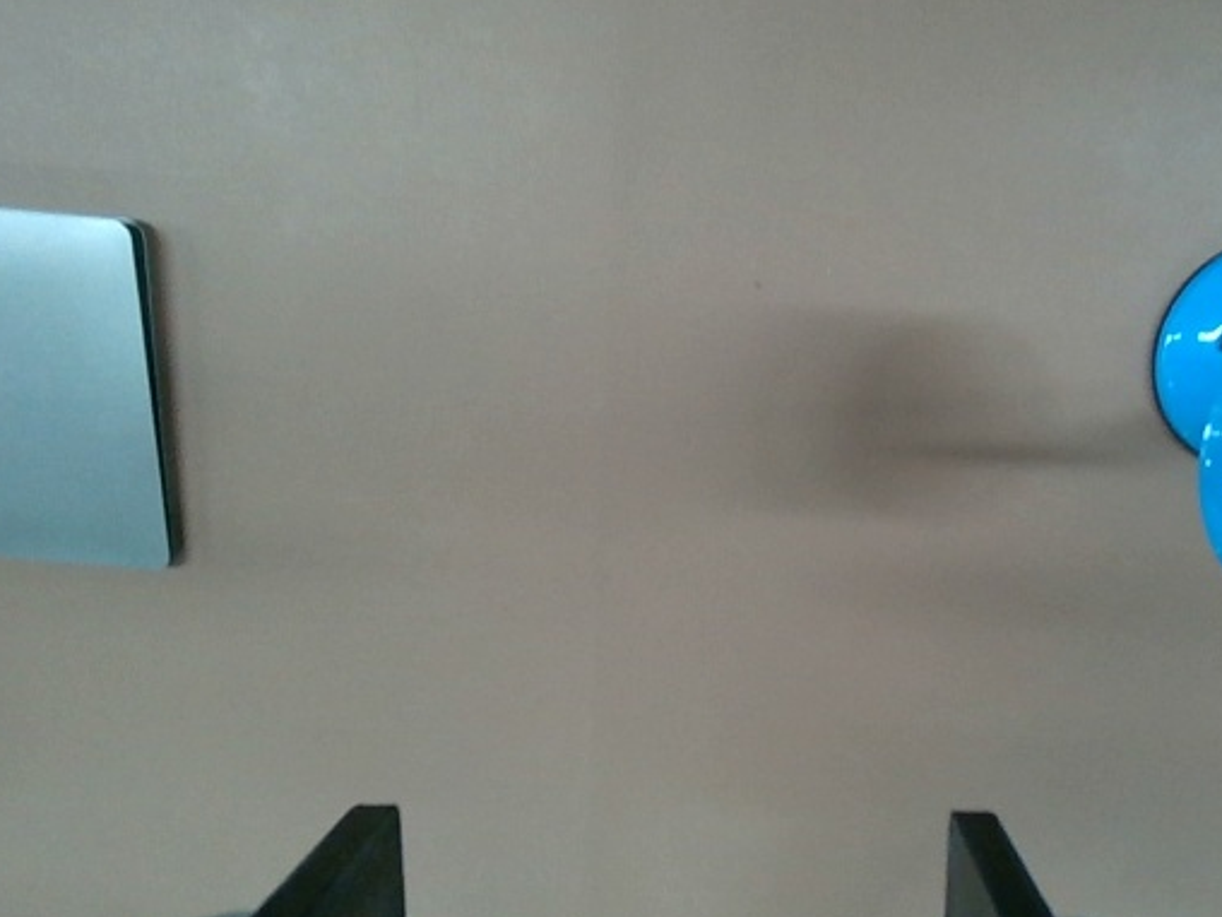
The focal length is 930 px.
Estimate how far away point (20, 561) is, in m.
0.584
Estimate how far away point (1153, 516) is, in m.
0.588
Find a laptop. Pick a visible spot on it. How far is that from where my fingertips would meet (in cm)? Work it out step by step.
Where the fingertips would meet: at (683, 831), depth ≈ 16.4 cm
Laptop: at (66, 388), depth ≈ 54.7 cm
Forward = object depth − fingertip depth = 54.7 − 16.4 = 38.3 cm
Right of the fingertips ≈ -39.1 cm
Down from the fingertips ≈ -12.1 cm
Straight-line distance = √(forward² + right² + down²) = √(38.3² + (-39.1)² + (-12.1)²) = 56.1 cm
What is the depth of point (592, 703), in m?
0.618
